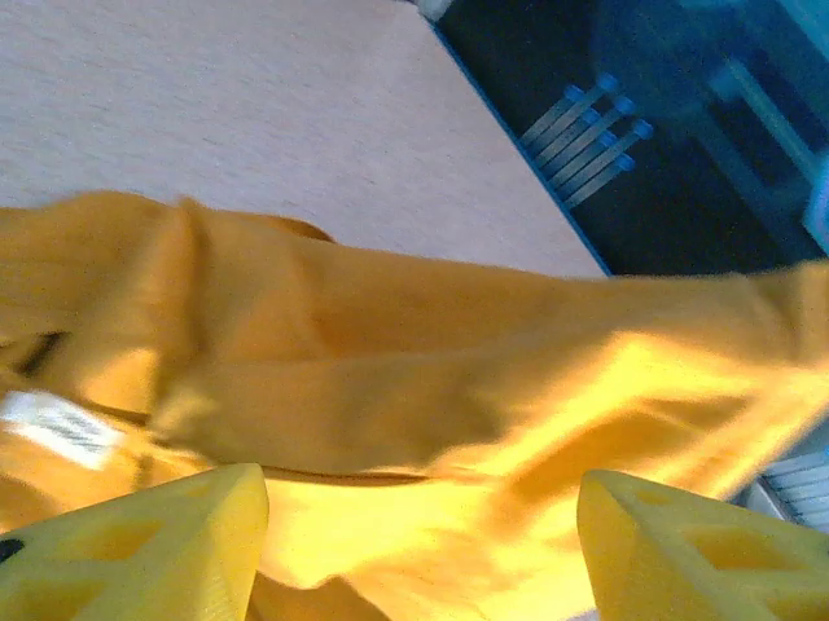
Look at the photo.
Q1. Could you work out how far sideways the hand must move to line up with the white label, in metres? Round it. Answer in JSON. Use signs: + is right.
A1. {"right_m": -0.14}

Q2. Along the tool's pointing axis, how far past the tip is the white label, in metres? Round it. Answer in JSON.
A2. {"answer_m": 0.07}

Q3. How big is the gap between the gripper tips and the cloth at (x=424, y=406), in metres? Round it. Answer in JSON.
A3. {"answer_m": 0.07}

